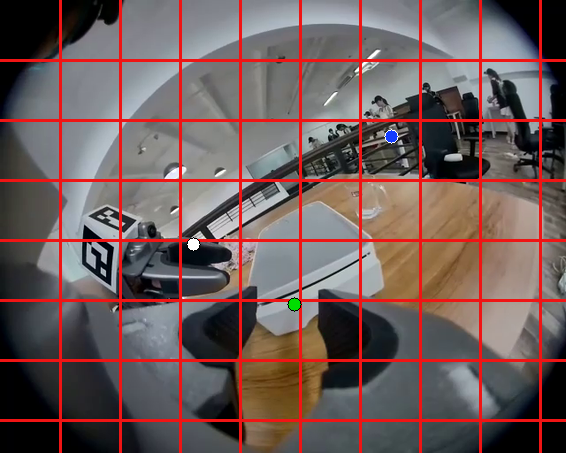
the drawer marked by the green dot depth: 15.7 centimetres
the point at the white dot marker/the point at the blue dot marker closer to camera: the point at the white dot marker
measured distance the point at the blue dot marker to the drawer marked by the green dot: 280.2 centimetres
